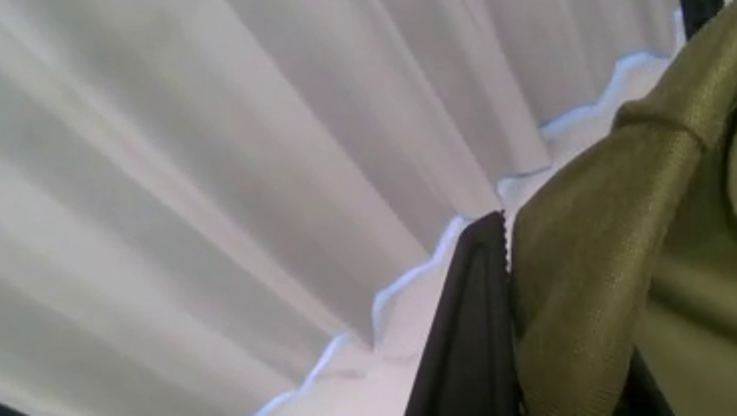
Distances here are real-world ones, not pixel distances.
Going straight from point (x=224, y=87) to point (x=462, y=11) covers 0.5 meters.
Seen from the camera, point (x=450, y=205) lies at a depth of 1.5 meters.
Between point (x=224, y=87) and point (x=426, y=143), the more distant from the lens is point (x=426, y=143).
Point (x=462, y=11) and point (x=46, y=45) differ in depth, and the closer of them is point (x=46, y=45).
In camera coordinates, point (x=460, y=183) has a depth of 1.5 meters.
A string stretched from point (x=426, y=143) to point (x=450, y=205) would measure 0.2 meters.
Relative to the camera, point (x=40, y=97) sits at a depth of 1.0 meters.
